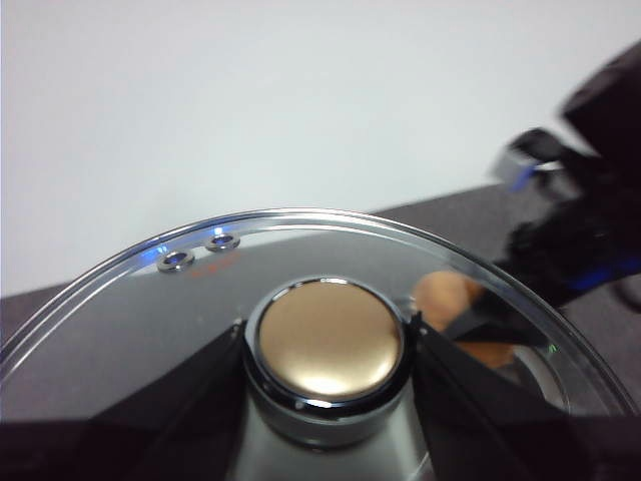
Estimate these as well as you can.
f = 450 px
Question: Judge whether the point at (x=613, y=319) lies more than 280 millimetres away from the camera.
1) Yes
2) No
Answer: 1)

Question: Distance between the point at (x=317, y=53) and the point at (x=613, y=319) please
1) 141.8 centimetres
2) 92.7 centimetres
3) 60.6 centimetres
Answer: 3)

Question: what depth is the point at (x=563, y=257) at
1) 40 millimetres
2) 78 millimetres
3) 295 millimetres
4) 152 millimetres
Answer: 3)

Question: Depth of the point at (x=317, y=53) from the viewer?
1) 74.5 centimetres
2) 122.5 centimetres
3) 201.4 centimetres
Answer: 1)

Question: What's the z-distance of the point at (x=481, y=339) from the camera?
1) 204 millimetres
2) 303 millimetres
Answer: 1)

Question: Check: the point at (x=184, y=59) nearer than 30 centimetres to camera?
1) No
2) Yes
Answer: 1)

